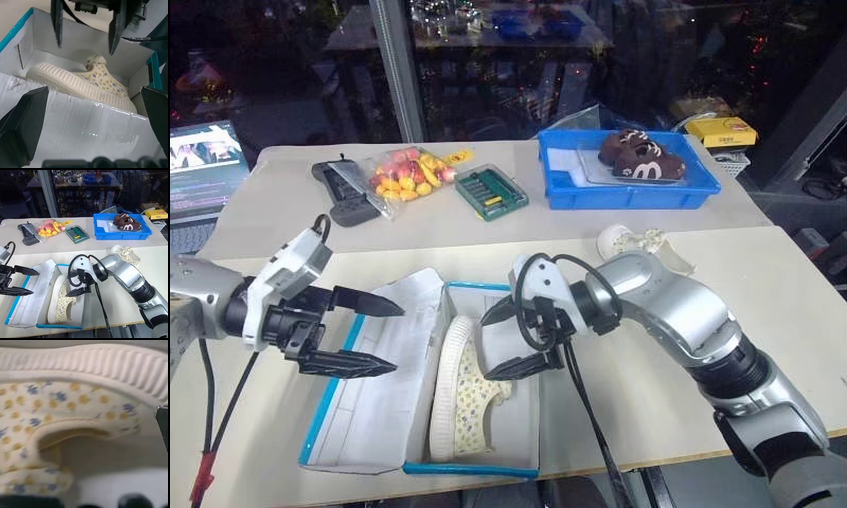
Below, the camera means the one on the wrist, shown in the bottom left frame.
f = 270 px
What's the distance from my viewpoint to the spot at column 136, row 360, in centimeters? Digits only.
Answer:
14.4
distance from camera to the spot at column 80, row 356, in centimeters? Digits only.
Answer:
15.0
Tell me the distance from the camera to the spot at column 3, row 434. In centimeters, please. Digits only.
Answer:
14.6
Report the depth value at the spot at column 35, row 351. In centimeters, please. Digits only.
Answer:
15.9
Need depth of the shoe seen at column 73, row 391 from the camera. In centimeters, please. Digits only.
Answer:
14.7
From this vantage point, how far off is the spot at column 2, row 402, in centimeters? Digits only.
Answer:
15.3
How much distance separates the camera from the spot at column 133, row 387, in centimeters? Digits only.
Answer:
14.3
What's the as-the-crow-flies distance from the spot at column 2, row 402 to the shoe seen at column 73, row 391, in centimeters? Digits only.
Answer:
4.2
